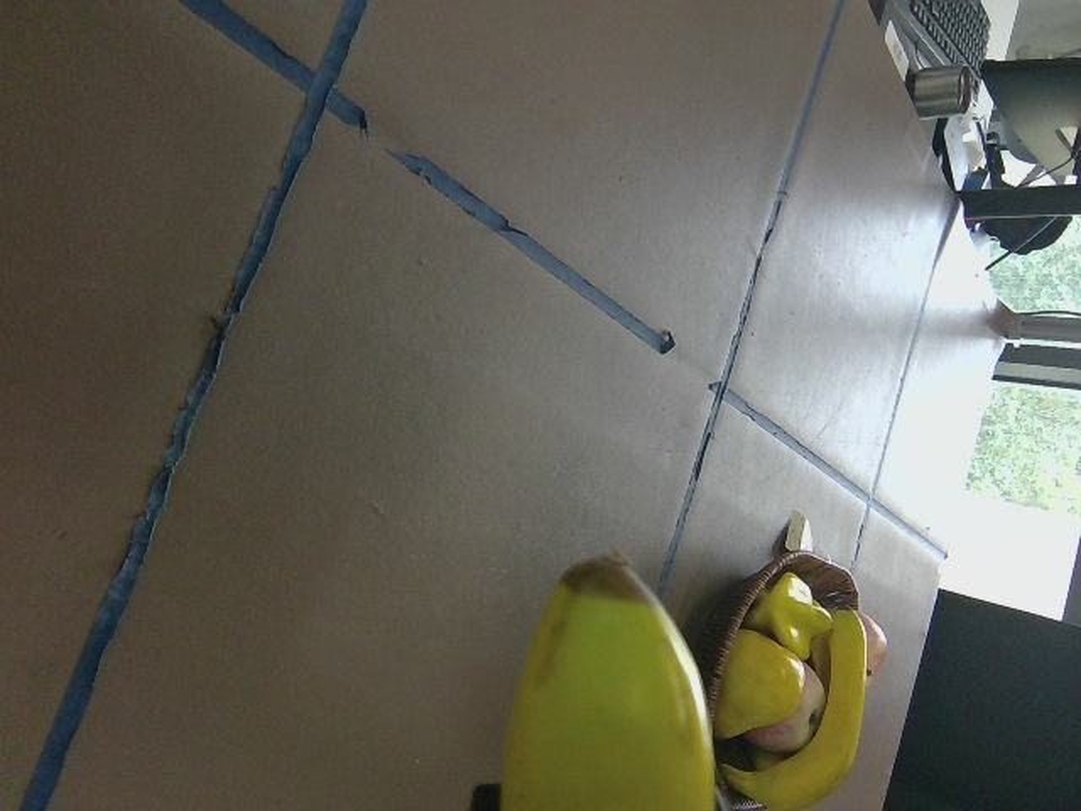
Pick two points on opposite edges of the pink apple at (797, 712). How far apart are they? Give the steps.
Real span ≈ 7.3 cm
Opposite edges: (765, 751), (821, 685)
Apparent span = √((821 - 765)² + (751 - 685)²) = 87 px
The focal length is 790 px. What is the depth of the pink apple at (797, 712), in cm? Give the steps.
Distance from the camera = focal length · real span / apparent span = 790 · 7.3 / 87 = 66.3 cm
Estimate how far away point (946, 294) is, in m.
1.027
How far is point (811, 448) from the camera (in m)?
0.775
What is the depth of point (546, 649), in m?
0.125
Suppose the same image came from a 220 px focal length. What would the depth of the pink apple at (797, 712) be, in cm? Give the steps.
Distance from the camera = focal length · real span / apparent span = 220 · 7.3 / 87 = 18.5 cm
